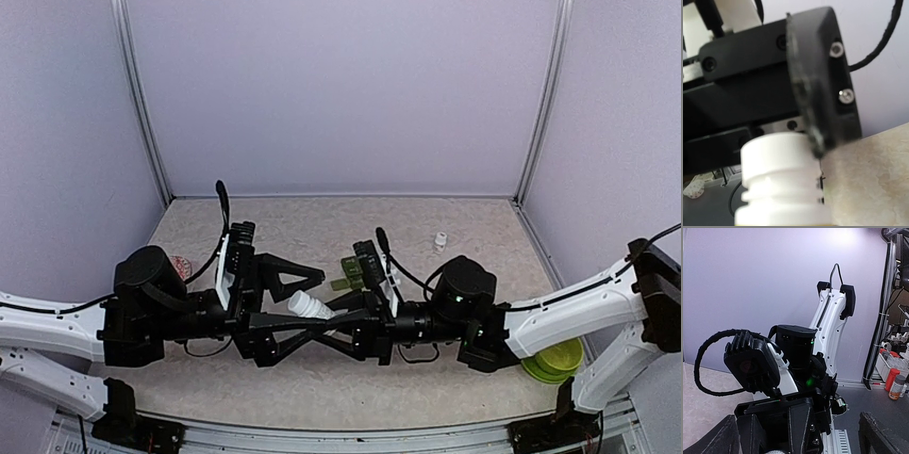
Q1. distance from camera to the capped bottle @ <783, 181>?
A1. I'd say 6.9 cm.

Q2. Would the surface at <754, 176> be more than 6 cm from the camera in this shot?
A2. Yes.

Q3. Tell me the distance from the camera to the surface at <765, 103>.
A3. The depth is 12.0 cm.

